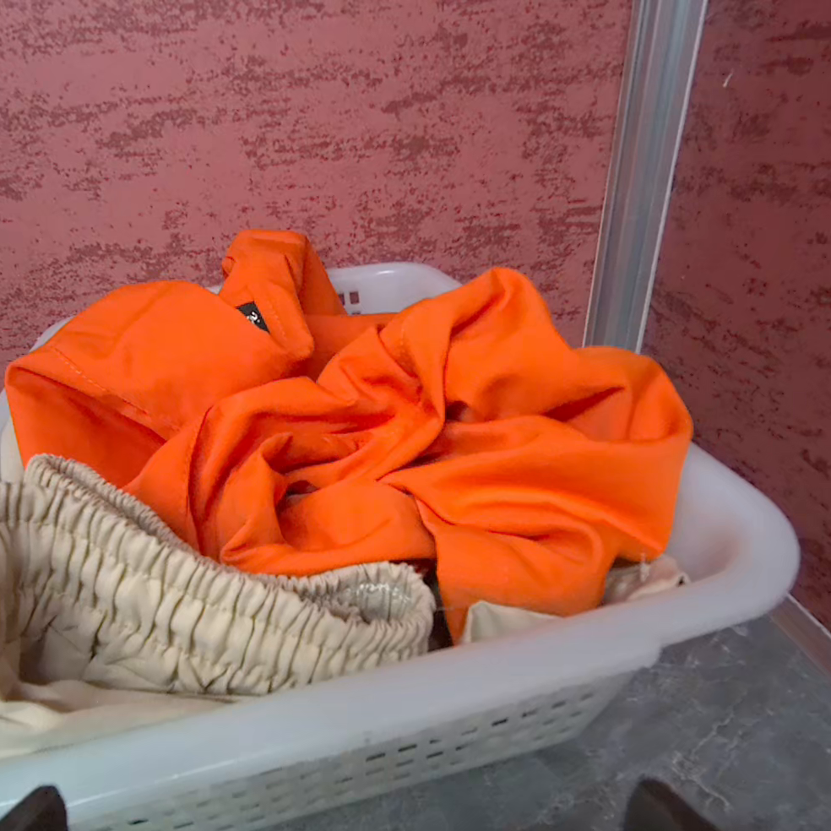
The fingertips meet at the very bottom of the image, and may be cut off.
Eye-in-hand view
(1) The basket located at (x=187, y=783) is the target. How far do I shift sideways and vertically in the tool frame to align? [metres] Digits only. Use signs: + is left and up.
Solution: +0.033, -0.026
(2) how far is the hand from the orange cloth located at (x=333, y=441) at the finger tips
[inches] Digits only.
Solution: 5.7
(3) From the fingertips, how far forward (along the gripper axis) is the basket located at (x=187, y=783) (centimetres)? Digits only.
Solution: 2.7
